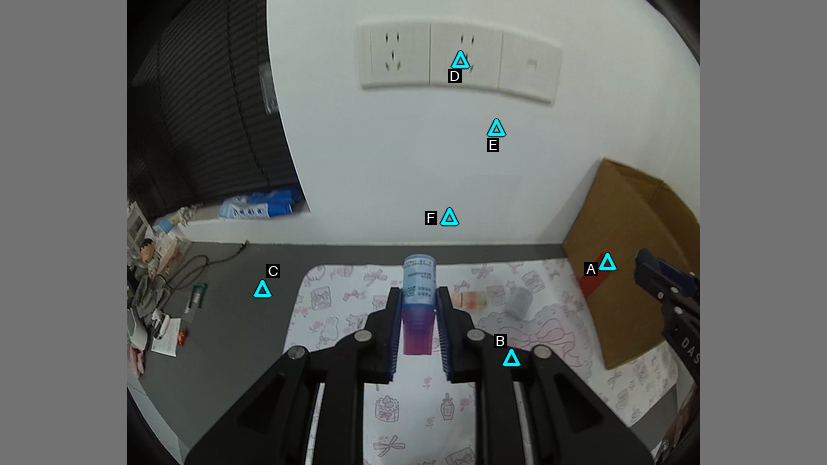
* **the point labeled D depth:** 18.7cm.
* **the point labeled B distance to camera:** 6.4cm.
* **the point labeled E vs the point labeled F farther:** The point labeled F.
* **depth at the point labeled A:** 26.1cm.
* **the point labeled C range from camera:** 34.0cm.
